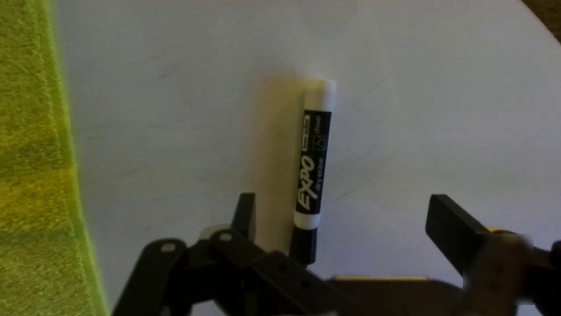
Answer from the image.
1. From where this photo was taken, how far away is the marker seen at (312,163)?
201 mm
2. Which lies at the greater depth: point (138,289) or point (82,178)?
point (82,178)
3. How far from the camera would you say point (419,289) is?
91 mm
4. I want to know how far point (499,149) is from the camera.
243 mm
5. Given 500 mm, is point (375,168) nearer the camera than that?
yes
6. Checking: how far is point (299,33) from my camera right now?
193 mm
